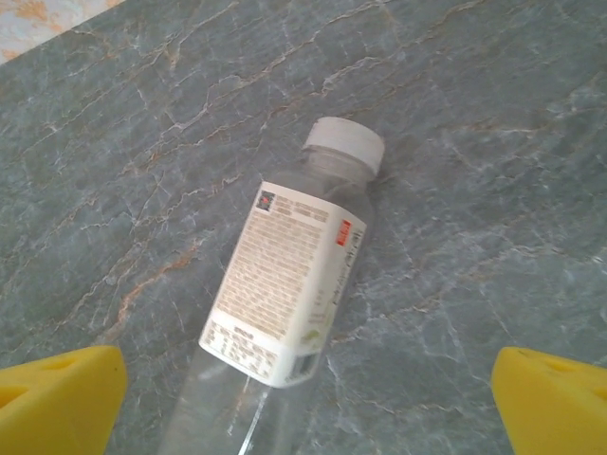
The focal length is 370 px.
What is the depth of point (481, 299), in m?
0.191
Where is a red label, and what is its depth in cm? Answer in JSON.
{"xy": [342, 236], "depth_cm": 16.5}
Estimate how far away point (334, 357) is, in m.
0.212
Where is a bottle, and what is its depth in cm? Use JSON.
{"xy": [251, 378], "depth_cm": 15.5}
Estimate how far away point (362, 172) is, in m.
0.179
